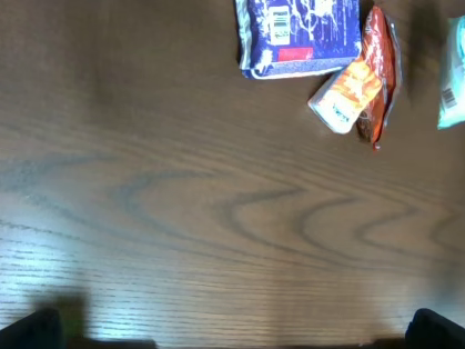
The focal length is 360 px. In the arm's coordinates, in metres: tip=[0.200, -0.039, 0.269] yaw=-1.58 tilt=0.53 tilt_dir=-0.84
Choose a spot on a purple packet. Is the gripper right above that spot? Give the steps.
Purple packet: at (301, 33)
Going straight down, the gripper lands at: (116, 205)
Gap right in the picture ≈ 0.168 m
Gap up in the picture ≈ 0.167 m
Picture right, in the arm's axes = (cos(yaw), sin(yaw)) = (cos(-1.58), sin(-1.58)) = (-0.009, -1.000)
Picture up, in the arm's axes = (-sin(yaw), cos(yaw)) = (1.000, -0.009)
Move = gap right × picture right + gap up × picture up = 0.168 × (-0.009, -1.000) + 0.167 × (1.000, -0.009) = (0.165, -0.170) m
New position = tip + move = (0.200, -0.039) + (0.165, -0.170) = (0.365, -0.209) m
Length of the move = √(0.165² + (-0.170)²) = 0.237 m
Lined up (within 0.02 m)? 0.237 ≥ 0.02, so no
